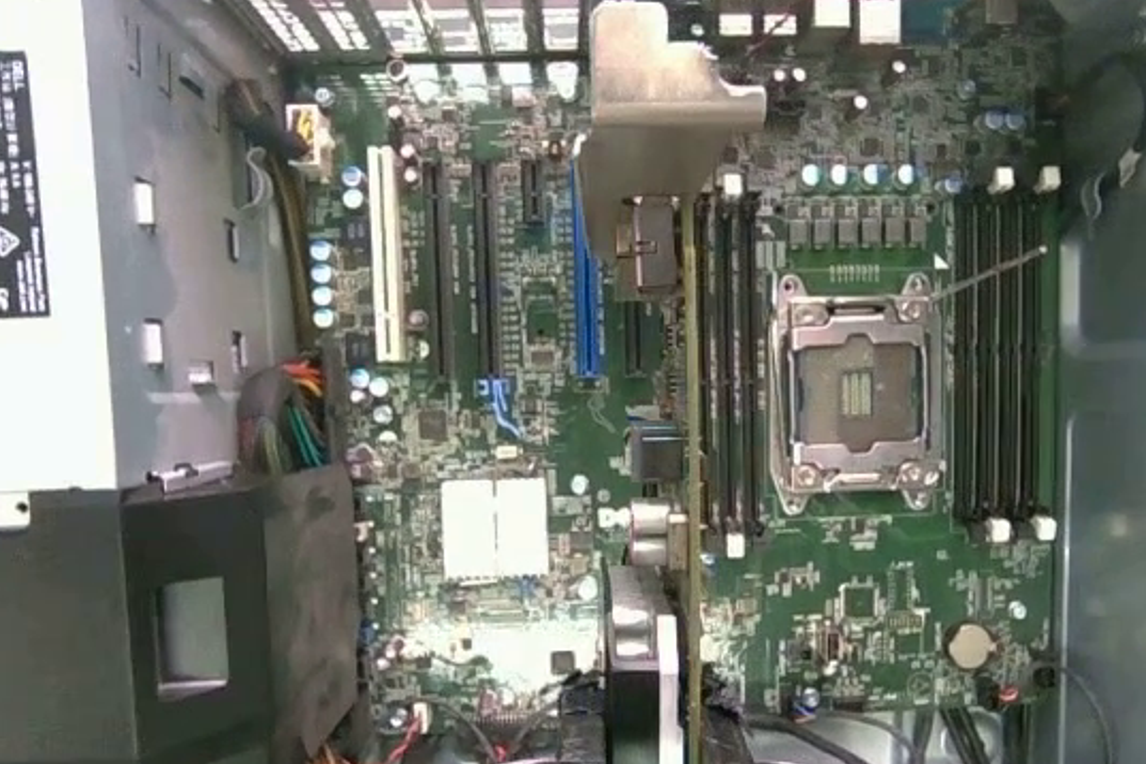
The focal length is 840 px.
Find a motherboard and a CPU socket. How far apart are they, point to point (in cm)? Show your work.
Motherboard: at (876, 233), depth: about 35.6 cm
CPU socket: at (856, 359), depth: about 36.2 cm
Difference across the image: about 5.3 cm
Depth difference = 36.2 - 35.6 = 0.6 cm
Total distance = sqrt(difference across the image^2 + depth difference^2) = sqrt(5.3^2 + 0.6^2) = 5.3 cm
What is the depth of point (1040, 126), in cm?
36.0
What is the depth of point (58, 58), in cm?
20.4
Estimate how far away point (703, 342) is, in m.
0.36
